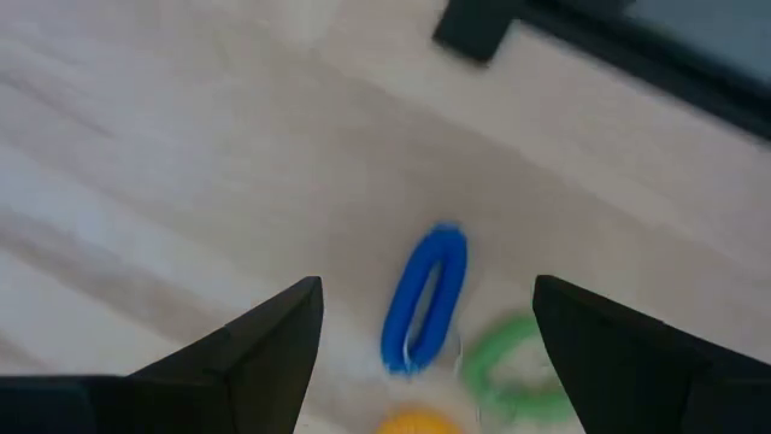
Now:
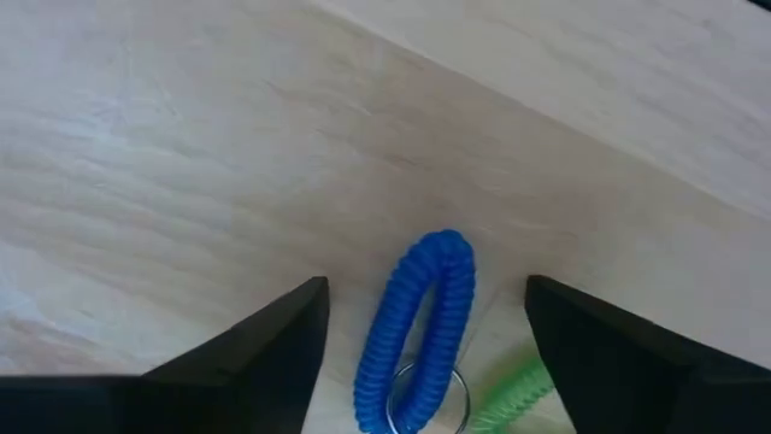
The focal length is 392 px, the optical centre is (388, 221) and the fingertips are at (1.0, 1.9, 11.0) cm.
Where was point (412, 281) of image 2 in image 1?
[423, 262]
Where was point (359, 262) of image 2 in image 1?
[383, 245]
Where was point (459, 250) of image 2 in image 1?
[457, 240]
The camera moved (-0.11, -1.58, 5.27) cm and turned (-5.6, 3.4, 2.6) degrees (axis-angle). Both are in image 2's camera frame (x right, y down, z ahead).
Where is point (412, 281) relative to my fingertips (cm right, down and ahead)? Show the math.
Match in image 1: (423, 262)
Lens distortion: small
With the camera's turn undone = (423, 262) rotated by (5.6, -3.4, -2.6) degrees = (400, 222)
Disparity in y = 222 - 281 = -59 px
Pixels from centre = 222 - 221 = 1 px
Depth = (focal length * move down - pixels from centre * move ahead) / disparity = (392 * (-1.58) - 1 * 5.27) / (-59) = (-619.36 - 5.27) / (-59) = -624.63 / (-59) = 10.6 cm
Right of the camera = (x - centre x) * depth / focal length = (412 - 388) * 10.6 / 392 = 0.6 cm
Down from the camera = (y - centre y) * depth / focal length = (281 - 221) * 10.6 / 392 = 1.6 cm
Offset = (right, down, depth) - fingertips = (0.6, 1.6, 10.6) - (1.0, 1.9, 11.0) = (-0.4, -0.3, -0.4) cm
Is that point where the fingertips would close? yes
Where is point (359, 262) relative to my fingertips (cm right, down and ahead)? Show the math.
Match in image 1: (383, 245)
Lens distortion: small
With the camera's turn undone = (383, 245) rotated by (5.6, -3.4, -2.6) degrees = (360, 207)
Disparity in y = 207 - 262 = -55 px
Pixels from centre = 207 - 221 = -14 px
Depth = (focal length * move down - pixels from centre * move ahead) / disparity = (392 * (-1.58) - (-14) * 5.27) / (-55) = (-619.36 - (-73.78)) / (-55) = -545.58 / (-55) = 9.9 cm
Right of the camera = (x - centre x) * depth / focal length = (359 - 388) * 9.9 / 392 = -0.7 cm
Down from the camera = (y - centre y) * depth / focal length = (262 - 221) * 9.9 / 392 = 1.0 cm
Offset = (right, down, depth) - fingertips = (-0.7, 1.0, 9.9) - (1.0, 1.9, 11.0) = (-1.7, -0.9, -1.1) cm
Is that point where the fingertips would close? maybe
